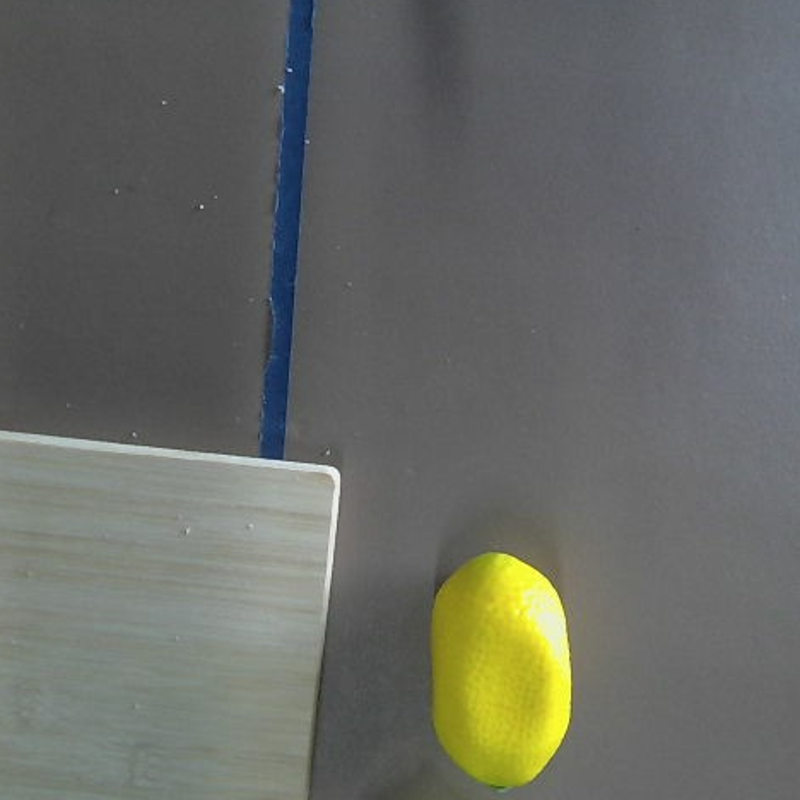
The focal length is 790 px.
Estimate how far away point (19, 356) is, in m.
0.320
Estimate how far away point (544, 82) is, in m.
0.321
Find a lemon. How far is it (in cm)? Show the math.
Location: (501, 672)
Opposite edges: (433, 670), (571, 670)
Apparent size = 571 − 433 = 138 px
Real size ≈ 5.2 cm
Distance from the camera = focal length × real size / apparent size = 790 × 5.2 / 138 = 29.8 cm
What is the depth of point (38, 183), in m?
0.318
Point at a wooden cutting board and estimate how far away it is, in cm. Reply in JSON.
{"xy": [108, 614], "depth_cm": 31.3}
